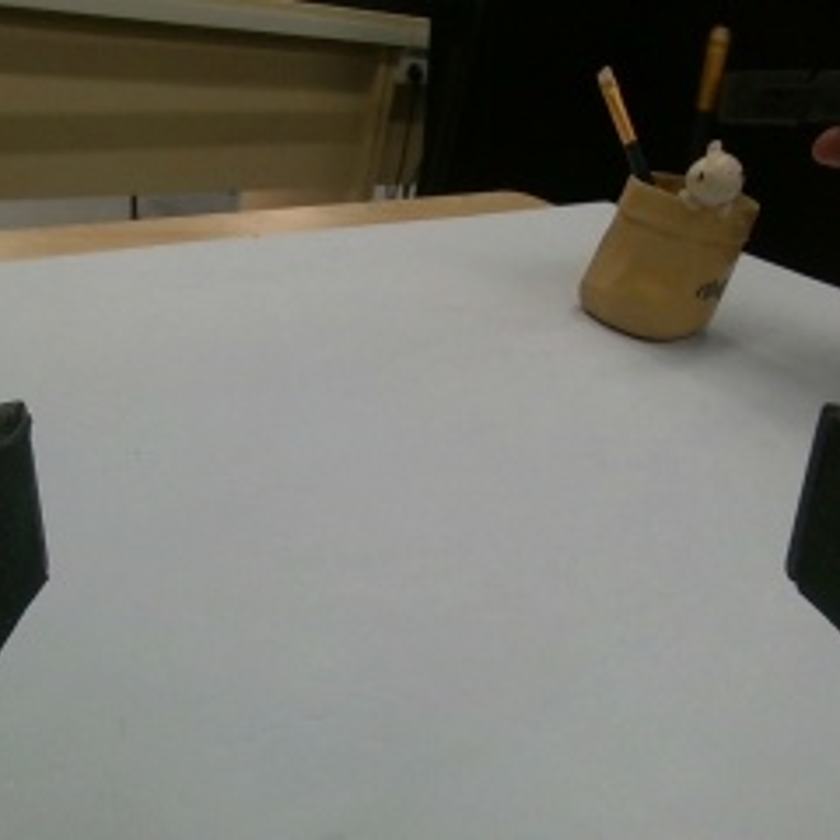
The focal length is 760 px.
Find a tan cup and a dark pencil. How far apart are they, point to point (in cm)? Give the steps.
Tan cup: at (652, 288), depth: about 41.2 cm
Dark pencil: at (621, 124), depth: about 41.5 cm
Gap in the image plane: about 9.2 cm
Depth gap = 41.5 - 41.2 = 0.3 cm
Distance = sqrt(gap in the image plane^2 + depth gap^2) = sqrt(9.2^2 + 0.3^2) = 9.2 cm
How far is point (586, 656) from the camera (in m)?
0.21
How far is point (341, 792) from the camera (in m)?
0.17
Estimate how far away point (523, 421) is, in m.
0.33
